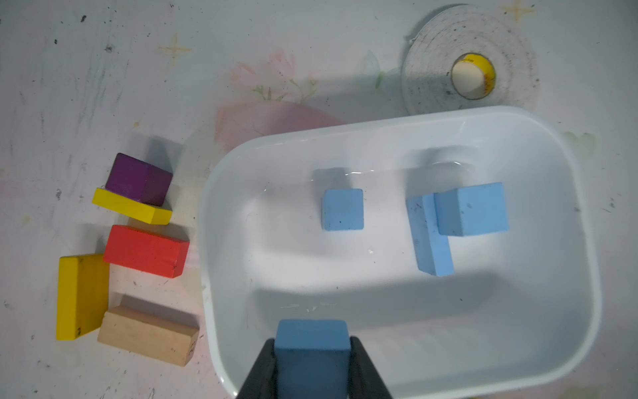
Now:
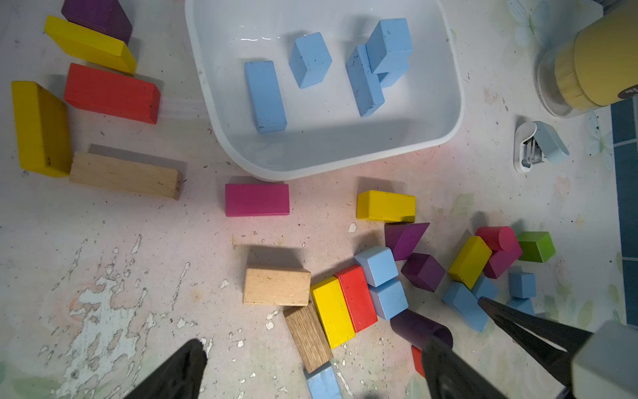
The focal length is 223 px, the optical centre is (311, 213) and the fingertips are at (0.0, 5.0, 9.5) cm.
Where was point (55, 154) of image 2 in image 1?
[87, 317]
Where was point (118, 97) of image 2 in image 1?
[147, 258]
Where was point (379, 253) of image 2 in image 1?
out of view
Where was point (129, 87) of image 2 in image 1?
[158, 247]
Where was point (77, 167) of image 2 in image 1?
[105, 327]
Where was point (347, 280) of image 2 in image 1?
out of view
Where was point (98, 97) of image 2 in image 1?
[130, 258]
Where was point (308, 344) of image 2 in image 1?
out of view
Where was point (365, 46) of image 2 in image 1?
[434, 197]
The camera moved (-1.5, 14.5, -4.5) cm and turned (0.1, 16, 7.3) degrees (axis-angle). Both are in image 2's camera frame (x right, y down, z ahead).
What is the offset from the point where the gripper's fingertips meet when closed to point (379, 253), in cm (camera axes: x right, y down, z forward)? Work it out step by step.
Match in image 1: out of view, so can't triangulate
Estimated depth ≈ 23.0 cm
Right of the camera ≈ 7.0 cm
Down from the camera ≈ 3.9 cm
From the fingertips = (right, down, depth) - fingertips = (7.0, 3.9, 23.0) - (0.0, 5.0, 9.5) = (7.0, -1.1, 13.5) cm
Would closing now pinch that exact spot? no
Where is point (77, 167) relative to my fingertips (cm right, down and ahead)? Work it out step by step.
Match in image 1: (105, 327)
Lens distortion: small
Corrected for the turn = (105, 327) rotated by (-0.1, -16, -7.3) degrees = (-29, 413)
Parallax in y = 413 - 167 = 246 px
Pixels from centre = 413 - 213 = 200 px
Depth = (focal length × move down - pixels from centre × move ahead) / parallax = (223 × 14.5 - 200 × (-4.5)) / 246 = (3233.5 - (-900)) / 246 = 4133.5 / 246 = 16.8 cm
Right of the camera ≈ -17.7 cm
Down from the camera ≈ -3.3 cm
From the fingertips = (right, down, depth) - fingertips = (-17.7, -3.3, 16.8) - (0.0, 5.0, 9.5) = (-17.7, -8.3, 7.3) cm
Would closing now pinch that exact spot? no
